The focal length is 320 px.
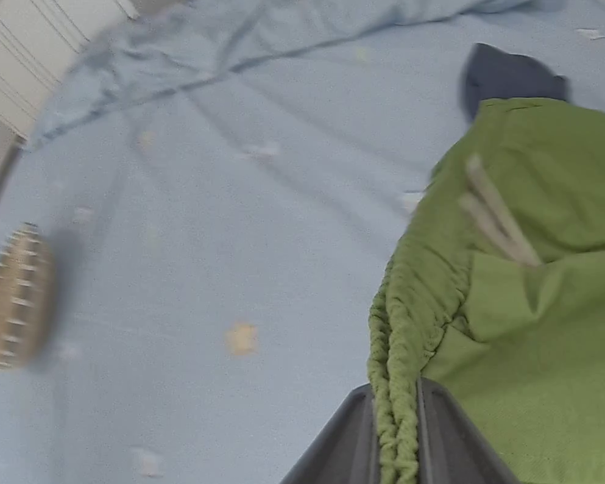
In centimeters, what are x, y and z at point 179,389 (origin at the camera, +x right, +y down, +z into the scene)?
(-14.2, 16.1, 33.9)

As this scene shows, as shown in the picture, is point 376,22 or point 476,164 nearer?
point 476,164

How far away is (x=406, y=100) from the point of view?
1.194 feet

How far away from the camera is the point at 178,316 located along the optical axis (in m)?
0.38

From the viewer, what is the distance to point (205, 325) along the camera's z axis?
354mm

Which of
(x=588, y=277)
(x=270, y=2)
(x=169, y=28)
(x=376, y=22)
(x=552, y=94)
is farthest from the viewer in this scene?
(x=169, y=28)

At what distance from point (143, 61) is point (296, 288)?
0.66m

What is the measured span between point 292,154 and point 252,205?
8.2cm

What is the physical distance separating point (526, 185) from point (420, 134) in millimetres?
161

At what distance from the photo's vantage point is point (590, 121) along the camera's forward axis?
192 millimetres

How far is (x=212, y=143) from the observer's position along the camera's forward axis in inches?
18.82

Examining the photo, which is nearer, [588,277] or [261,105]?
[588,277]

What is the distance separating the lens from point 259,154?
0.42 m

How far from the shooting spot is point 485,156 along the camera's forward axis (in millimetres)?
214

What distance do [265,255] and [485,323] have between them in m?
0.24

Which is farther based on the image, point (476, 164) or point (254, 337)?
point (254, 337)

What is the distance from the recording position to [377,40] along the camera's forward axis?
44.0 cm

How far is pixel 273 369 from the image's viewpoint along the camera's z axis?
302 millimetres

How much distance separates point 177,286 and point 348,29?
46.2cm

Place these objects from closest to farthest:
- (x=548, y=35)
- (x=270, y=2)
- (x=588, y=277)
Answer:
(x=588, y=277), (x=548, y=35), (x=270, y=2)

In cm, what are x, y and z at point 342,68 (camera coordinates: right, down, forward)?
(5.1, -26.1, 43.8)

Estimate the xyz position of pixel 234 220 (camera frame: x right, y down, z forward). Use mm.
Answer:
(-83, -25, 394)

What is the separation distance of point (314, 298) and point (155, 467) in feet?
0.90
